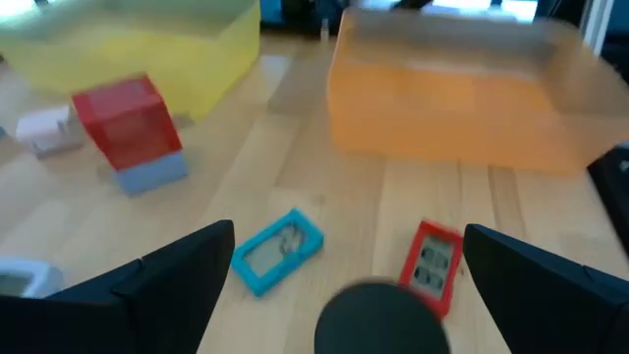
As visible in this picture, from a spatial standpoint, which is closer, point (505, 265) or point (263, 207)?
point (505, 265)

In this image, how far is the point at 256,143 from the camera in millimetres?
321

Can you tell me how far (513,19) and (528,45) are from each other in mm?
37

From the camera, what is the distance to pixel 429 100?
371 millimetres

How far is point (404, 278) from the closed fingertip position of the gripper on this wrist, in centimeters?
12.4

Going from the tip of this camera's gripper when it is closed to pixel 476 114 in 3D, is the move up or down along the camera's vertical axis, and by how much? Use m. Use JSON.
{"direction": "up", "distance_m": 0.073}

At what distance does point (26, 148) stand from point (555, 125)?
48.6cm

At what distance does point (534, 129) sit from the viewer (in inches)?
10.27

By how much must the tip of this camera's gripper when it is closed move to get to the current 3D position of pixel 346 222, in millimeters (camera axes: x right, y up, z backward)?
(13, -15, -149)

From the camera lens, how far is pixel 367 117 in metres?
0.278

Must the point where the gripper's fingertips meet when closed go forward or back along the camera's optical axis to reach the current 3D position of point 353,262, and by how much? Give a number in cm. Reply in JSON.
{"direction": "forward", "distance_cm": 12.6}

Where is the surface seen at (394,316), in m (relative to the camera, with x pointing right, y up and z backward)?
(0.028, -0.049, -0.113)

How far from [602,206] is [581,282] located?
0.282 metres

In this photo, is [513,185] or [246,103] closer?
[513,185]

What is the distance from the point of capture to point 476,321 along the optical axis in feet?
0.681

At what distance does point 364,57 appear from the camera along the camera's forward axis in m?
0.418

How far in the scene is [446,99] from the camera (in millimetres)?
373

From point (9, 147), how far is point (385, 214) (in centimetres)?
37.2

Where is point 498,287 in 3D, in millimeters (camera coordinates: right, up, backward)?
(50, -30, -87)

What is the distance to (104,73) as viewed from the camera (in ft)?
1.091

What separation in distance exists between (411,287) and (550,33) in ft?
1.163

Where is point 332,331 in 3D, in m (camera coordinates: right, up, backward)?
(0.005, -0.053, -0.110)

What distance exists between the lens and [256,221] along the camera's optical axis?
0.848ft

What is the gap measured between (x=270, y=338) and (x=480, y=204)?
20.0 centimetres

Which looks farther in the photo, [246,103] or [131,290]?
[246,103]

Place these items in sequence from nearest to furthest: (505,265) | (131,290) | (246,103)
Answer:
1. (131,290)
2. (505,265)
3. (246,103)

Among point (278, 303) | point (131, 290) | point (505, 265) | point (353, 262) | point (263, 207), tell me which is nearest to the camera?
point (131, 290)
